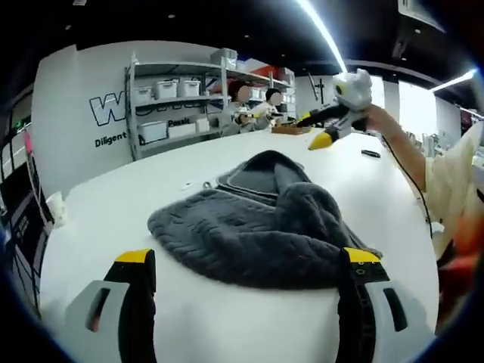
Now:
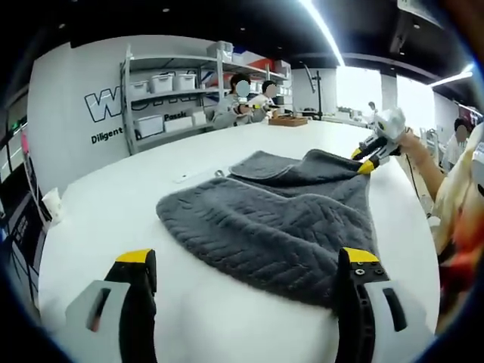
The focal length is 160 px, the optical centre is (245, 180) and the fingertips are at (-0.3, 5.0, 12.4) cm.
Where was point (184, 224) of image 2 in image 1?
[177, 239]
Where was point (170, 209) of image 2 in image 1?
[162, 225]
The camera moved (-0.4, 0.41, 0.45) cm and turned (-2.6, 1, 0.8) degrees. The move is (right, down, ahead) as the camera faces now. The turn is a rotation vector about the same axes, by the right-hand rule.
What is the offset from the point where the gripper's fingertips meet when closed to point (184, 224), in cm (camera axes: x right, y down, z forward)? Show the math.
Same point in image 1: (177, 239)
Lens distortion: too large to triangulate
Estimated depth ≈ 21.2 cm
Right of the camera ≈ -8.6 cm
Down from the camera ≈ 6.2 cm
Offset = (right, down, depth) − fingertips = (-8.6, 6.2, 21.2) − (-0.3, 5.0, 12.4) = (-8.3, 1.2, 8.8) cm
Between the fingers? no
